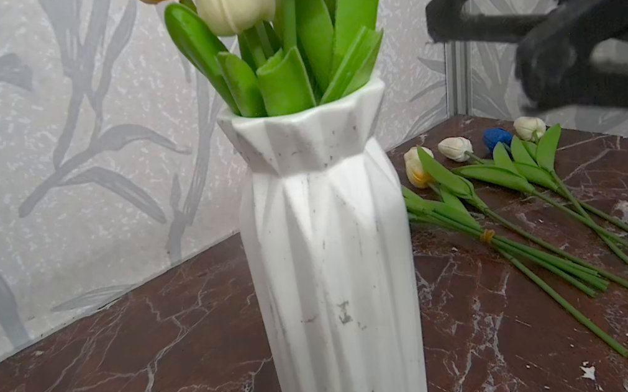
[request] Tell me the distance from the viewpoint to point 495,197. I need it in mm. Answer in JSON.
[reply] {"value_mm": 550}
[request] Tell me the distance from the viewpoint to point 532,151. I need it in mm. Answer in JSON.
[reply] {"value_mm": 599}
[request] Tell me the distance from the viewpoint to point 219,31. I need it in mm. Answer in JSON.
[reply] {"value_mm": 153}
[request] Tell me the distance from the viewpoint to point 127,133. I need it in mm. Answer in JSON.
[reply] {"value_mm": 503}
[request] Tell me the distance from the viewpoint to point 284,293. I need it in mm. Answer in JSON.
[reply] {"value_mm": 186}
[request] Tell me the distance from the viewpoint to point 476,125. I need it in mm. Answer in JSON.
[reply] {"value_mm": 765}
